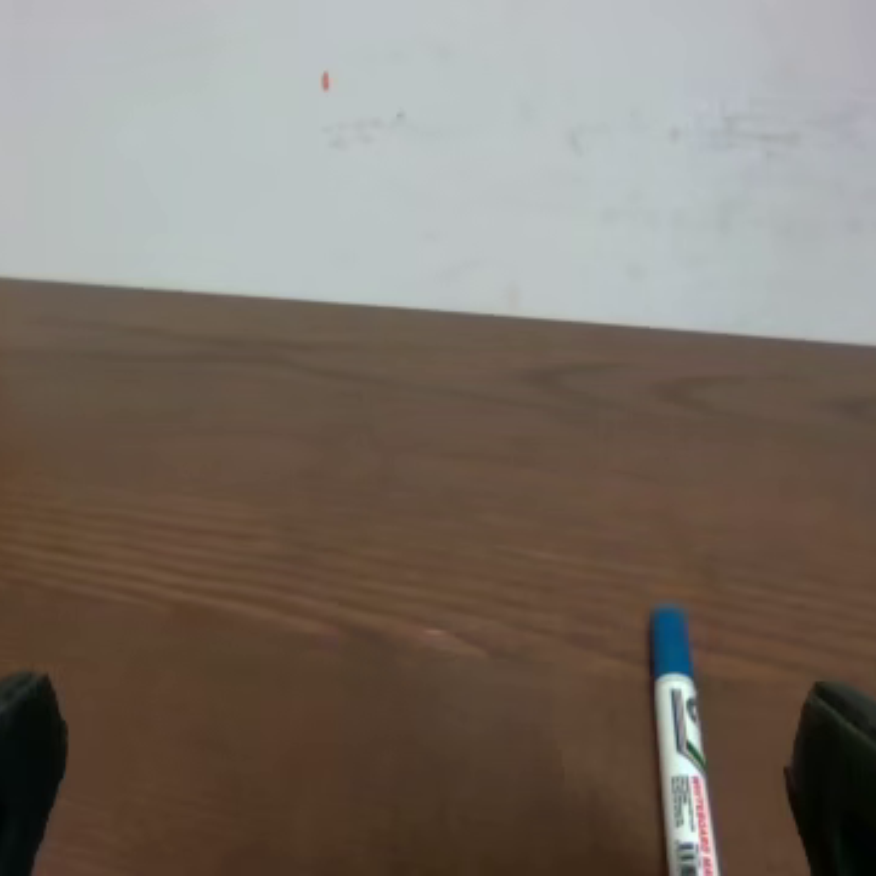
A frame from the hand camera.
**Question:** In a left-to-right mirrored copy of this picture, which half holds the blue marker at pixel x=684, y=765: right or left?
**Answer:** left

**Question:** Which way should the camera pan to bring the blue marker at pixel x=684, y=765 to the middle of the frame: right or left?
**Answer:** right

